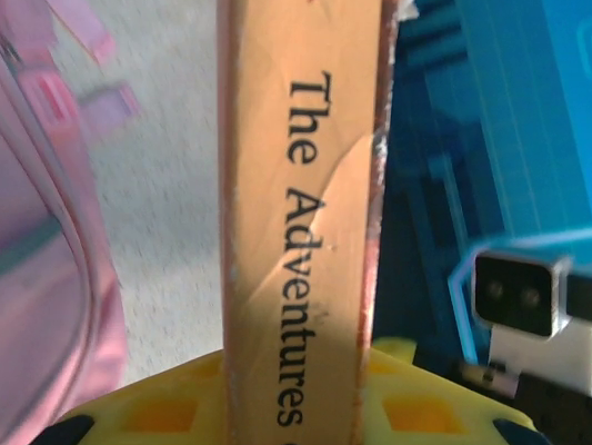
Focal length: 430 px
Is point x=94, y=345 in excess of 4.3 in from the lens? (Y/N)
Y
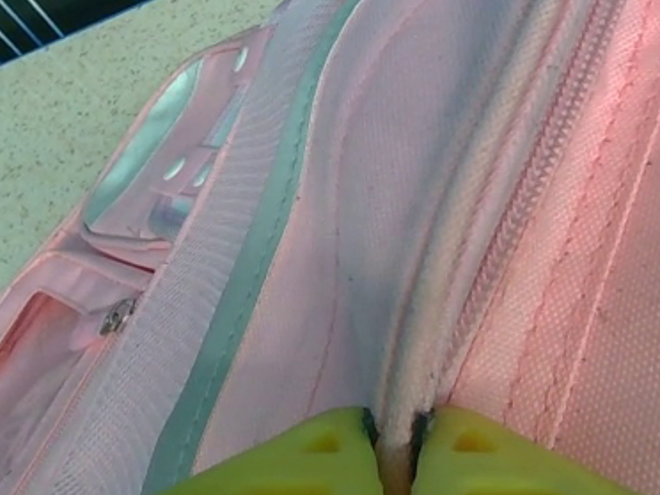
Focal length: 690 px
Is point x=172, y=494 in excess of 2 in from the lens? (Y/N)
Y
